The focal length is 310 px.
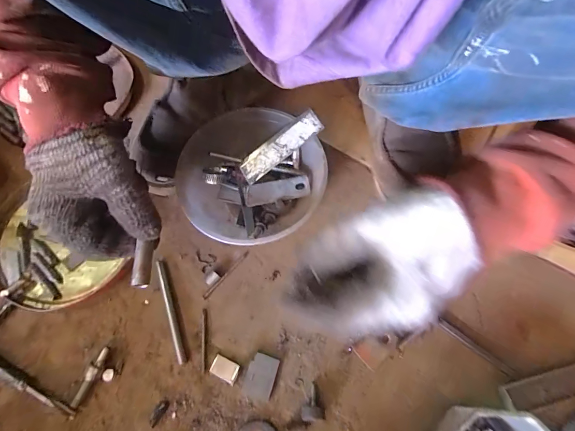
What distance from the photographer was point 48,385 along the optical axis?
0.332m

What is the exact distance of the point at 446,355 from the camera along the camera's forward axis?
1.155 feet

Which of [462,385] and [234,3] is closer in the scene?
[234,3]

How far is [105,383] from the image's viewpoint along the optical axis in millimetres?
339

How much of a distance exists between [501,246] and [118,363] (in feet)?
1.267

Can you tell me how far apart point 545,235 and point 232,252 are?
1.014ft

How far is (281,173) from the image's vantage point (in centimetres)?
39.2

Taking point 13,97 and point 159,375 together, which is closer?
point 13,97

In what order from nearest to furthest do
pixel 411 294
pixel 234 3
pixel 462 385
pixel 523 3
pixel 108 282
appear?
pixel 523 3 → pixel 234 3 → pixel 411 294 → pixel 462 385 → pixel 108 282

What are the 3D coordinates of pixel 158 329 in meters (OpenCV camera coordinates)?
(-0.149, 0.132, 0.365)

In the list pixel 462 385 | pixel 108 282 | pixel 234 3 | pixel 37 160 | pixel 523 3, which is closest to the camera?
pixel 523 3

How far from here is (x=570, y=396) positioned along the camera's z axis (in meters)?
0.322

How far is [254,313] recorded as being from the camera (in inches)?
14.89

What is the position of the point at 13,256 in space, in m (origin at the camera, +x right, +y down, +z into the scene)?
(-0.335, 0.050, 0.385)

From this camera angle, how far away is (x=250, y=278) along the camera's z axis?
0.391 metres

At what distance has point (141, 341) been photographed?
1.181 ft

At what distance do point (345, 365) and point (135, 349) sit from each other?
23.7 cm

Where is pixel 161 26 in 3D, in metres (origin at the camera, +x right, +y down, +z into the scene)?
(-0.105, -0.157, 0.261)

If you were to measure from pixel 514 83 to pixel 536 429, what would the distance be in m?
0.298

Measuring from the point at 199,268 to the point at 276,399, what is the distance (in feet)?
0.574

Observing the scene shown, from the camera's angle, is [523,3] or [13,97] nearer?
[523,3]

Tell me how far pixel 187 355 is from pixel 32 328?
18.0 cm

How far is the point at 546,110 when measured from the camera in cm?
18.0
